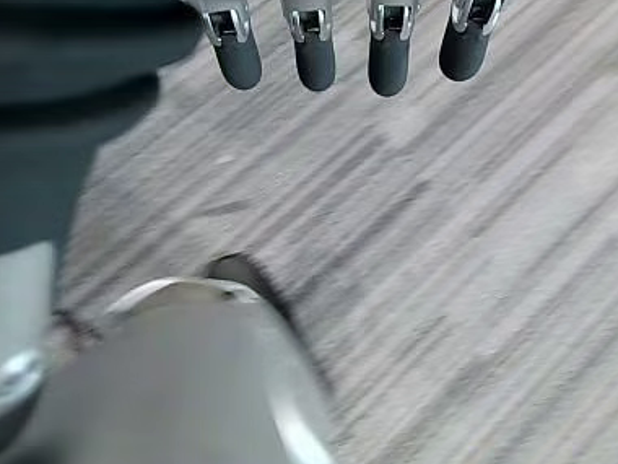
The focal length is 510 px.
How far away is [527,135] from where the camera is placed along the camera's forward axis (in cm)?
54.5

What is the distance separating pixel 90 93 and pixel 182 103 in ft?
1.509

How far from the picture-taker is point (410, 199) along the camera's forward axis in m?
0.530

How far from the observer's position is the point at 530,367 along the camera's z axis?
53.8 centimetres

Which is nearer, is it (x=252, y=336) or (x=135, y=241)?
(x=252, y=336)

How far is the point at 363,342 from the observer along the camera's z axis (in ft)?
1.711

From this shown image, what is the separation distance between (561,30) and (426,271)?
0.312 m

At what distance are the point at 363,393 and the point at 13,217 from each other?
473 mm

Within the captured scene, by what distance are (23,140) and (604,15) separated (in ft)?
2.143

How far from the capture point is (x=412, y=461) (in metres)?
0.524

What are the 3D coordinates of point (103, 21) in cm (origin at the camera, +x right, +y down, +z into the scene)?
(-2.6, -2.6, 6.5)

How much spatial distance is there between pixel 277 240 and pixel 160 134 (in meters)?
0.153

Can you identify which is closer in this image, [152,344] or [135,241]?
[152,344]

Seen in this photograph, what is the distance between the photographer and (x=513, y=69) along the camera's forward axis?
546 millimetres

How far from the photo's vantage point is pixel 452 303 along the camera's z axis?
1.745ft

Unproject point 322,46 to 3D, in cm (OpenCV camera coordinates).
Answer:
(0.4, -5.8, 15.9)

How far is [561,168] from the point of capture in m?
0.548

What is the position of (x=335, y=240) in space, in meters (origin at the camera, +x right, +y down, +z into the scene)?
(0.027, 0.008, 0.521)

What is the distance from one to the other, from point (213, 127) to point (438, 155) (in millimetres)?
233

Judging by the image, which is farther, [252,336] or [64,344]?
[64,344]

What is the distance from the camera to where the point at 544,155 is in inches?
21.50
